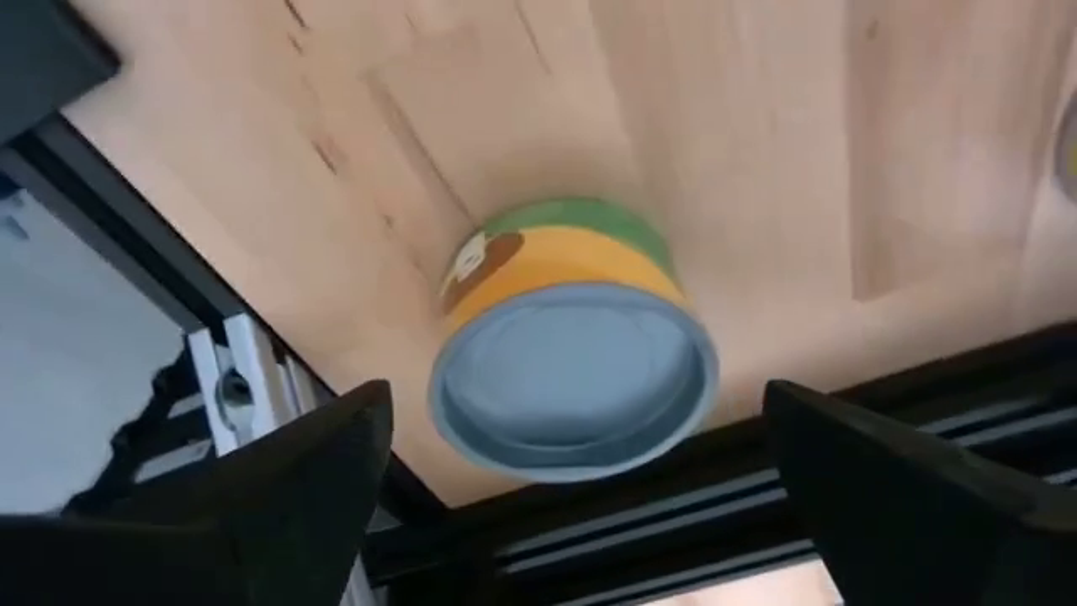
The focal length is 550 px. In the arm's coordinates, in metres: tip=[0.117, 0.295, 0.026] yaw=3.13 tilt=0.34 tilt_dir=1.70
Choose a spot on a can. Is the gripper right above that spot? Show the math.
Can: at (517, 396)
Where the gripper would land: (575, 331)
Offset right in the picture ≈ -0.013 m
Offset up in the picture ≈ -0.020 m
Picture right, in the arm's axes = (cos(yaw), sin(yaw)) = (cos(3.13), sin(3.13)) = (-1.000, 0.012)
Picture up, in the arm's axes = (-sin(yaw), cos(yaw)) = (-0.012, -1.000)
Move = offset right · picture right + offset up · picture up = -0.013 · (-1.000, 0.012) + (-0.020) · (-0.012, -1.000) = (0.013, 0.020) m
Target = tip + move = (0.117, 0.295) + (0.013, 0.020) = (0.130, 0.315) m
Distance to move = √(0.013² + 0.020²) = 0.024 m
Lined up (within 0.02 m)? 0.024 ≥ 0.02, so no
